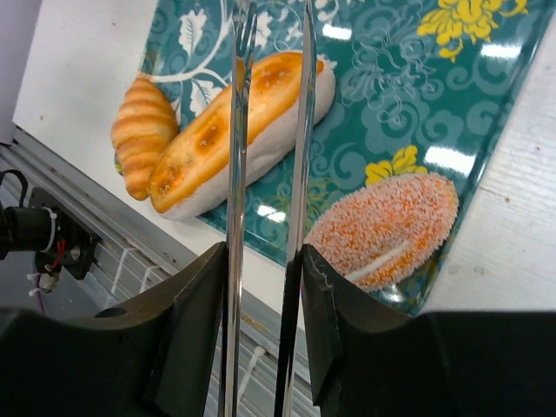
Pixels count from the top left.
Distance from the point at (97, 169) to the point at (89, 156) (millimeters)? Looks like 31 mm.
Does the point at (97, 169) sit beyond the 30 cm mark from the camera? Yes
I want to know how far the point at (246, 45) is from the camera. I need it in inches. About 5.7 in from the camera.
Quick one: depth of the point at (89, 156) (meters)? I'd say 0.476 m.
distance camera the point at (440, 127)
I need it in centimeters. 23.2 cm, roughly.
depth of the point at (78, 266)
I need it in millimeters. About 464 mm from the camera.
